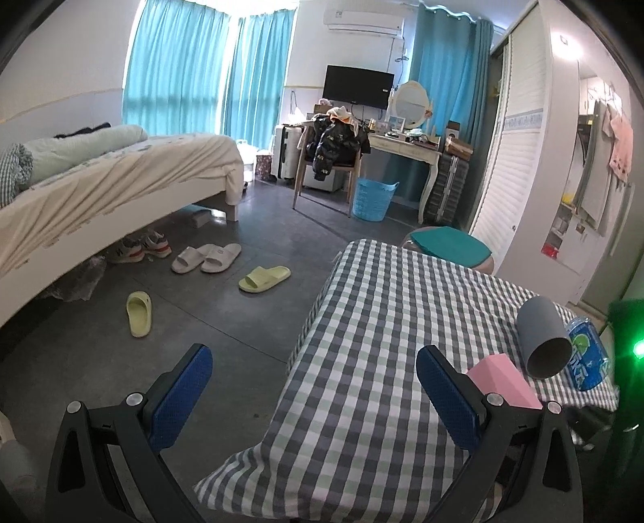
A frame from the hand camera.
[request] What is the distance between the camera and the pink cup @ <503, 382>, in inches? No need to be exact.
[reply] 6 in.
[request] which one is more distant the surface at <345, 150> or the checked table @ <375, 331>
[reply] The surface at <345, 150>.
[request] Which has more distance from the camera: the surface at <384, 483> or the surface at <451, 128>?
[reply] The surface at <451, 128>.
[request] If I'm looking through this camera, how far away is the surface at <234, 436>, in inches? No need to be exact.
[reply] 21 in.
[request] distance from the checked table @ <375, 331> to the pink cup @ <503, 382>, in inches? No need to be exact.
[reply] 6 in.
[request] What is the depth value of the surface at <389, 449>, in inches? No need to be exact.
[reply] 6 in.
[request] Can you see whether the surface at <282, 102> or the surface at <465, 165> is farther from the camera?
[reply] The surface at <282, 102>.
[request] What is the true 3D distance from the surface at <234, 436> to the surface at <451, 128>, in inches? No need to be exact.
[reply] 112 in.
